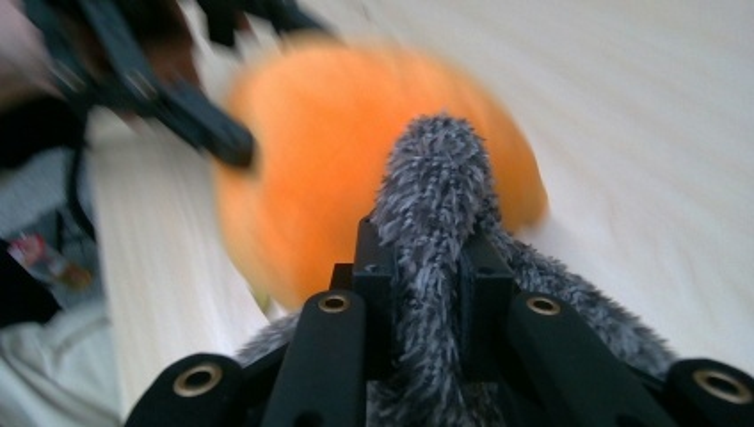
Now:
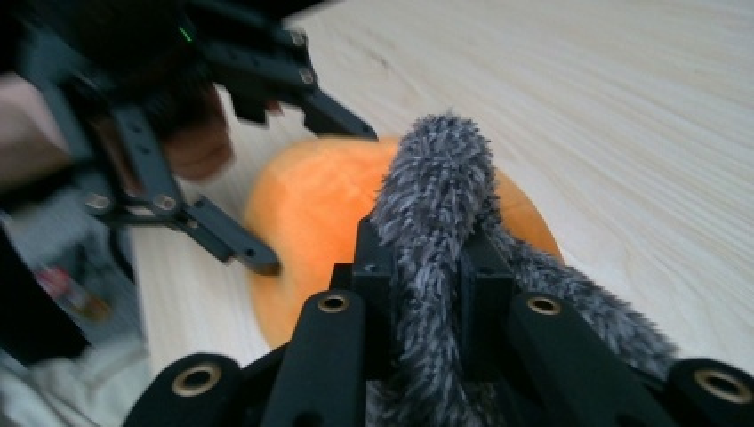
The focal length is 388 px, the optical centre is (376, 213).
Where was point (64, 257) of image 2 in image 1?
[41, 224]
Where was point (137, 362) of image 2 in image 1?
[108, 327]
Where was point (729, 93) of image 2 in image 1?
[728, 43]
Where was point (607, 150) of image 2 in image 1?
[597, 103]
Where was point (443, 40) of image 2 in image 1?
out of view
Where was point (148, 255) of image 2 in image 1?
[109, 213]
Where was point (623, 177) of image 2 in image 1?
[612, 130]
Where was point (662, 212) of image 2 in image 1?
[651, 167]
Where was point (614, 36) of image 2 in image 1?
out of view
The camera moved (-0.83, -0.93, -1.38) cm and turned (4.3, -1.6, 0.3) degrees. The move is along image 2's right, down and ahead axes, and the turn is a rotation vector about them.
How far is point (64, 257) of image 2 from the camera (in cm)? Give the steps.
Same point in image 1: (41, 224)
Lens distortion: small
With the camera's turn undone = (41, 224) rotated by (-4.3, 1.6, -0.3) degrees = (58, 254)
Disparity in x = 58 − 64 = -6 px, too small to triangulate
Depth by eye ≈ 132.3 cm
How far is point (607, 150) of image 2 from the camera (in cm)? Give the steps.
Same point in image 1: (597, 103)
Lens distortion: small
With the camera's turn undone = (597, 103) rotated by (-4.3, 1.6, -0.3) degrees = (607, 131)
Disparity in y = 131 − 150 = -19 px
Pixels from centre = 131 − 213 = -82 px
Depth = (focal length × move down − pixels from centre × move ahead) / disparity = (388 × (-0.93) − (-82) × (-1.38)) / (-19) = (-360.84 − 113.16) / (-19) = -474 / (-19) = 24.9 cm
